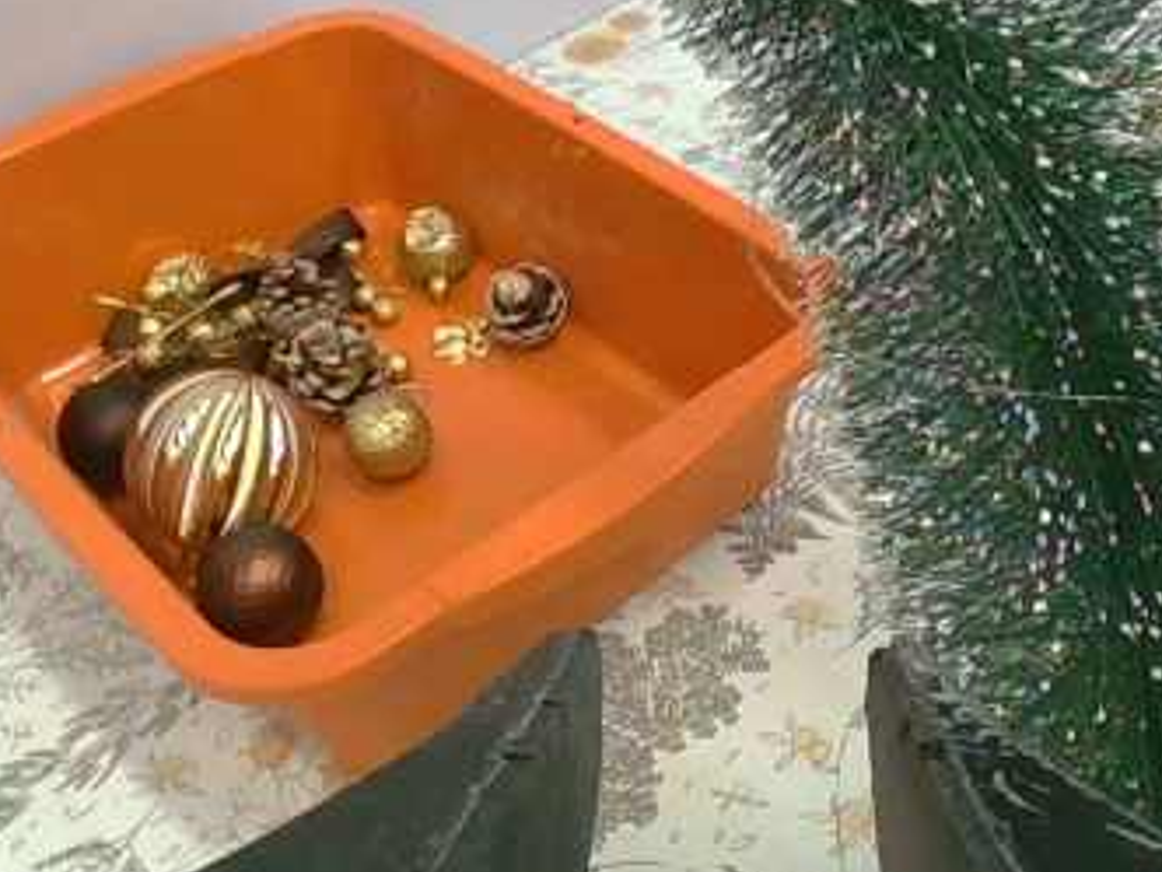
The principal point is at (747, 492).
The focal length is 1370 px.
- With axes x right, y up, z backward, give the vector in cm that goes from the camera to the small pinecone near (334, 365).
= -18.5, 5.7, -61.0
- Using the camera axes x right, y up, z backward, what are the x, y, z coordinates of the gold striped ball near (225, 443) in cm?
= -20.5, 2.0, -53.7
